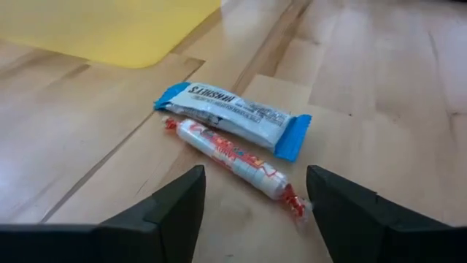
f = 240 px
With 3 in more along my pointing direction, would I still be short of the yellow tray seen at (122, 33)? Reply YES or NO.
YES
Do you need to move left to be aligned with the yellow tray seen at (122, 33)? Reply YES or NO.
YES
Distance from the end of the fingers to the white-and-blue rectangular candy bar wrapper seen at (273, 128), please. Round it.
3 cm
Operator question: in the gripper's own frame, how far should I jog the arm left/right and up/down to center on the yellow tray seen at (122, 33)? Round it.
left by 12 cm, up by 7 cm
